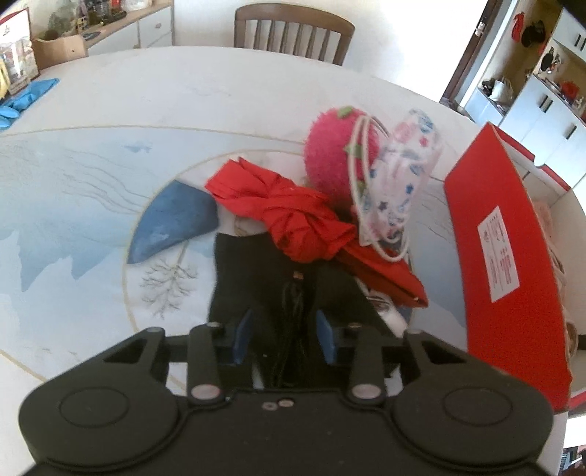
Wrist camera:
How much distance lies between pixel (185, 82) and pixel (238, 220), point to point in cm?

27.3

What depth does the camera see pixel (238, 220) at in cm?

22.1

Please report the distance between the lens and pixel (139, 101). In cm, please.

29.5

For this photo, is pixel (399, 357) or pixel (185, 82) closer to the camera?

pixel (399, 357)

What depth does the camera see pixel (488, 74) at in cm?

174.4

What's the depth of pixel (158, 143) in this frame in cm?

25.5

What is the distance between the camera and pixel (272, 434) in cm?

4.7

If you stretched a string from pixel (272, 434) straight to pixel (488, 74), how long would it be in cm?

318.9

